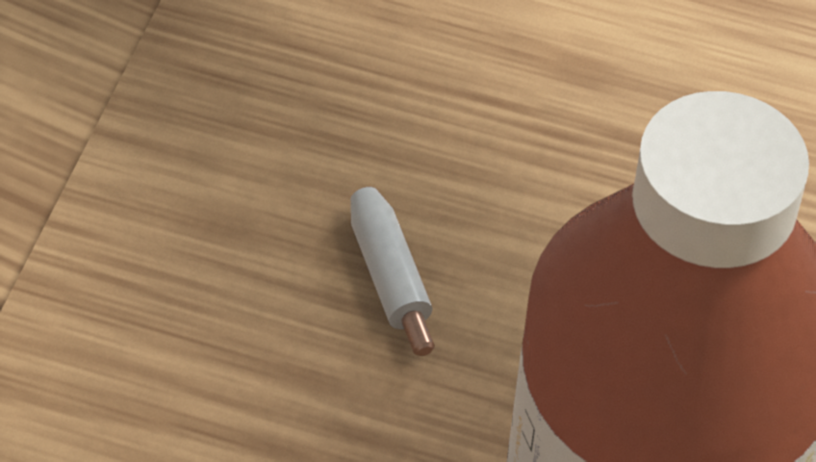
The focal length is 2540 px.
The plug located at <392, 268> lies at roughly 618 millimetres from the camera.
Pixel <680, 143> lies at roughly 453 millimetres from the camera.
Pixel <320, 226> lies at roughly 639 millimetres from the camera.
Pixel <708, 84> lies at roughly 671 millimetres from the camera.
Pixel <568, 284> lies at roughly 480 millimetres from the camera.
